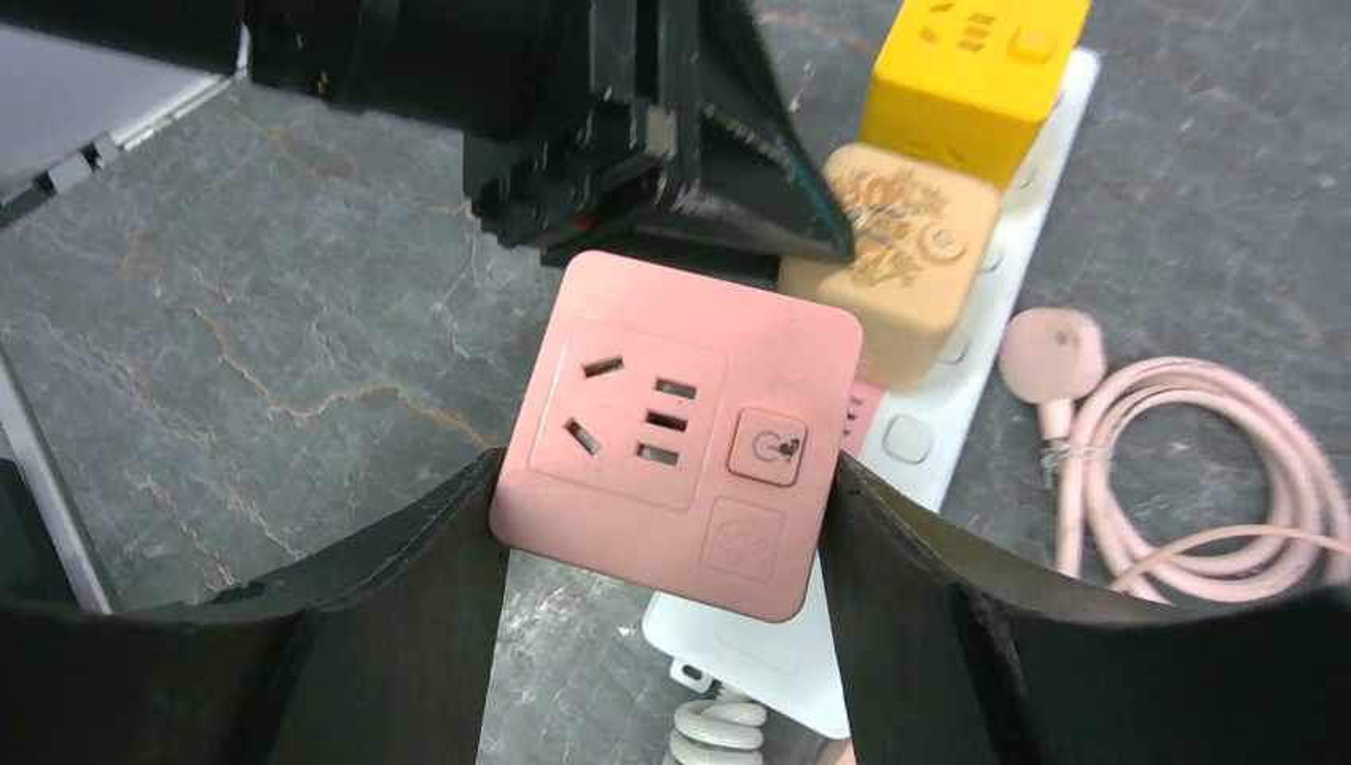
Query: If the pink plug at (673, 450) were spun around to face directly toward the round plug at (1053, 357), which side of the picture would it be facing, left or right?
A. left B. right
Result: B
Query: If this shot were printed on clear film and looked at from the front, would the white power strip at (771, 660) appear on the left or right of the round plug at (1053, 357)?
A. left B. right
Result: A
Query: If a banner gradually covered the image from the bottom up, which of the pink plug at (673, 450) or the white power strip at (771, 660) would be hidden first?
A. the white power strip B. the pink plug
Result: A
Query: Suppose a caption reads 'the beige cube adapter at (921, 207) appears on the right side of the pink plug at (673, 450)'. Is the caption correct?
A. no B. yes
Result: B
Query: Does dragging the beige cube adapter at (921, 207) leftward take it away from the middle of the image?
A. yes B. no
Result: B
